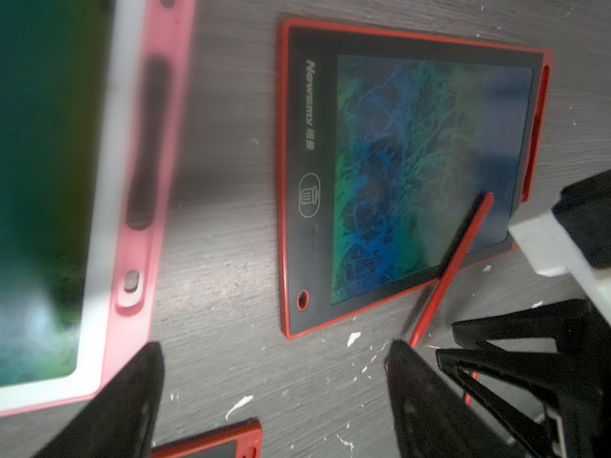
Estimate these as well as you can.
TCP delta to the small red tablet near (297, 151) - right by 15mm, up by 41mm, forward by 68mm
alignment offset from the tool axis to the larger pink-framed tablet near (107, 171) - left by 54mm, up by 46mm
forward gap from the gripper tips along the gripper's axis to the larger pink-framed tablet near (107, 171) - 34mm
